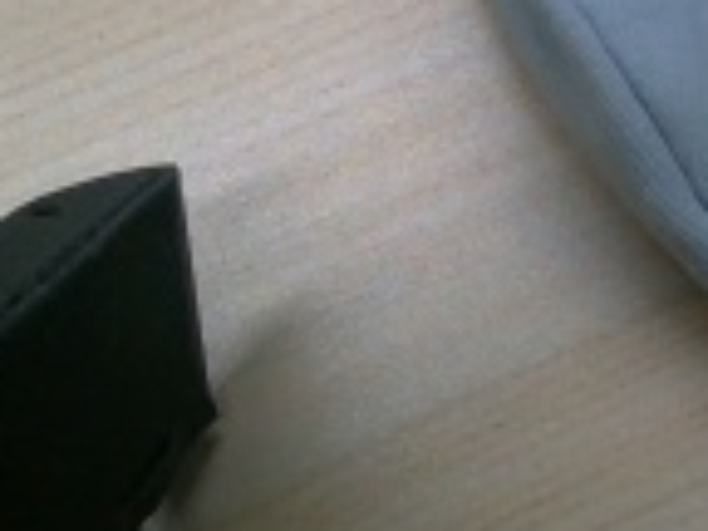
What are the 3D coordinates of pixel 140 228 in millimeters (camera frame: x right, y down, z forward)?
(-15, -3, 84)

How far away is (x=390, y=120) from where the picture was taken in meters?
0.11

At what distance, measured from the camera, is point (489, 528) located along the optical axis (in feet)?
0.32

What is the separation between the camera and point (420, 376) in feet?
0.33

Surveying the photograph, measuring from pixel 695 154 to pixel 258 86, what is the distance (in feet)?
0.16

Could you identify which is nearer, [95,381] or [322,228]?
[95,381]

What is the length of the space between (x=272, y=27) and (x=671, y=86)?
47 millimetres

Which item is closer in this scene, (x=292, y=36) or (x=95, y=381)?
(x=95, y=381)

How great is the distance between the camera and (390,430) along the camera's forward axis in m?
0.10

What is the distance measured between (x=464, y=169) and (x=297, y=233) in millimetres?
17

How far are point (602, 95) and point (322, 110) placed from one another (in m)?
0.04

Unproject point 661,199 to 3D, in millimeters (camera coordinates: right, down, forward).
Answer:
(25, -5, 84)

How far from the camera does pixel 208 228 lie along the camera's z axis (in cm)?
11.1

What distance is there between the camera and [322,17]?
116 mm

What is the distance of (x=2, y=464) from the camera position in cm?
7.2

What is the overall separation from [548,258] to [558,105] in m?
0.01

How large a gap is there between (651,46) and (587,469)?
3.8cm

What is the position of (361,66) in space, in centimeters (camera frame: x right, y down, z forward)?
(0.1, -2.1, 11.3)

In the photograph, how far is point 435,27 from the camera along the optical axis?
112 mm

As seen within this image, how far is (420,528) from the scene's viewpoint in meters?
0.10
